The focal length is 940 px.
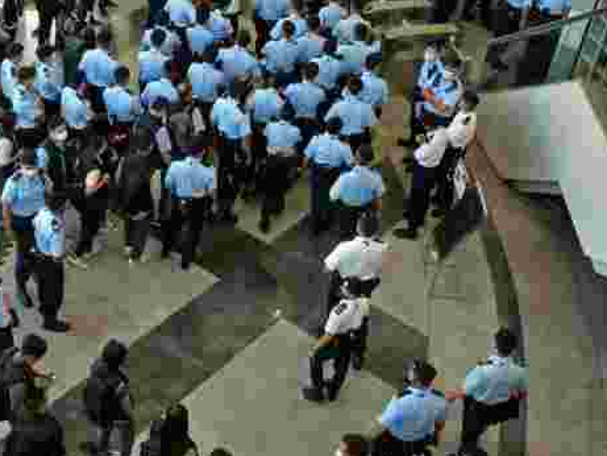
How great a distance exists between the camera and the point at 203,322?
815 centimetres

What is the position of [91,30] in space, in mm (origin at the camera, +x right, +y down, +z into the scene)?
(-2433, -2253, 10736)

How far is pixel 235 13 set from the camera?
11.8 m

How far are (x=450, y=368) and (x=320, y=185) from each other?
216 cm

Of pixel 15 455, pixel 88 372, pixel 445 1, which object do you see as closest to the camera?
pixel 15 455

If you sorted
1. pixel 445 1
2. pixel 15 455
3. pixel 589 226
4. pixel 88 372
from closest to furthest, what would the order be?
pixel 15 455
pixel 88 372
pixel 589 226
pixel 445 1

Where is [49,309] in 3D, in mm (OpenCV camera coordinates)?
(-2109, 671, 7655)

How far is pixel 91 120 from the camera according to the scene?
30.4 ft

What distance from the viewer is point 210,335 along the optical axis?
26.3ft

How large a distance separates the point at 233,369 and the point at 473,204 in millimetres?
3404

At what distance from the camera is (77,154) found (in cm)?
902

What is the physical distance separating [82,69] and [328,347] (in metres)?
4.29

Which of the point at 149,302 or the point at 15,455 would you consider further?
the point at 149,302

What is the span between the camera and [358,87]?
9198mm

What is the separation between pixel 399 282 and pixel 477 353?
1.12 metres

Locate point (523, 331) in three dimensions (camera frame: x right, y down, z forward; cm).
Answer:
(190, 90, 839)

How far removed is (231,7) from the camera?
1164cm

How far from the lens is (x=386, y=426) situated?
6194mm

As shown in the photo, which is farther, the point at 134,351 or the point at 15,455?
the point at 134,351

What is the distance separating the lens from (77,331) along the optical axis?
7.86 meters

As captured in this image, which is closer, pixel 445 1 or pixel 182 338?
pixel 182 338

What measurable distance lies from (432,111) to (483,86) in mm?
1225

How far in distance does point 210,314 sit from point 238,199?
197 cm
